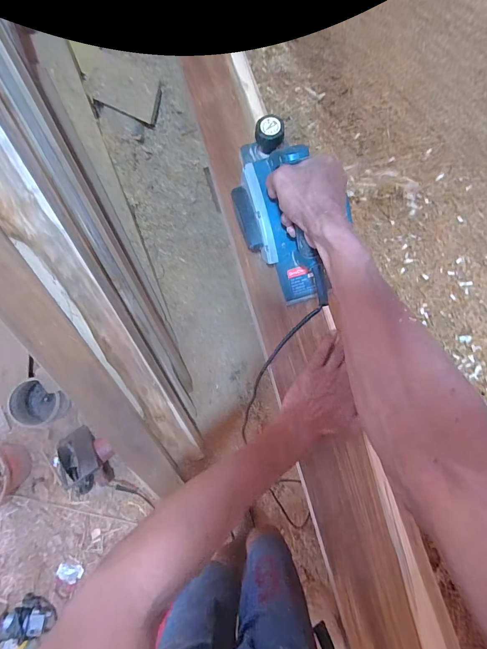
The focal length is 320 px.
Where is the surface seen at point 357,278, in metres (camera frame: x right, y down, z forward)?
(0.108, -0.043, 0.303)

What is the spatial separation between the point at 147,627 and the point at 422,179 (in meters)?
0.72

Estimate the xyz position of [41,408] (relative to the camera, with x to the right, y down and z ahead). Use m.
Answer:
(-0.839, 0.350, 1.332)

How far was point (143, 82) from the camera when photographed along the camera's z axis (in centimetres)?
89.0

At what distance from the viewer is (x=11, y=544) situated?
1289mm

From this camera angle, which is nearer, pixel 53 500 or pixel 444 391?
pixel 444 391

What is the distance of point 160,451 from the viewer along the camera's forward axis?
3.785 feet

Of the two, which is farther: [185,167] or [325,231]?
[185,167]

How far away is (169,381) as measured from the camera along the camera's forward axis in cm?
110.8

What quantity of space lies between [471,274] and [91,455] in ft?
4.14

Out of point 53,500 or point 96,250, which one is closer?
point 96,250

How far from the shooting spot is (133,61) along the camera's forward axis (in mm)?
864

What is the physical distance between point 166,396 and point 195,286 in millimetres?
472

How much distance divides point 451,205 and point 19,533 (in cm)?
181.2

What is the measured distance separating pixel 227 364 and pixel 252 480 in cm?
103.6

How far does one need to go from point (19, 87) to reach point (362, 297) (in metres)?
0.82

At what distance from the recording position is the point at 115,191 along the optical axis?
1018 millimetres

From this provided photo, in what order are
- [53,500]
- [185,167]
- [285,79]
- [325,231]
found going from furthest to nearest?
[53,500], [185,167], [285,79], [325,231]

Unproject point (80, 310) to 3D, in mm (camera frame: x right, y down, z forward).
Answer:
(-410, -34, 808)

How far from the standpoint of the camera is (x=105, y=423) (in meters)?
0.98

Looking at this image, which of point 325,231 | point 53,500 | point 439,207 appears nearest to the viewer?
point 325,231

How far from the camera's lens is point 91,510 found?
1.31 metres

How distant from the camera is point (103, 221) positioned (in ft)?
2.95
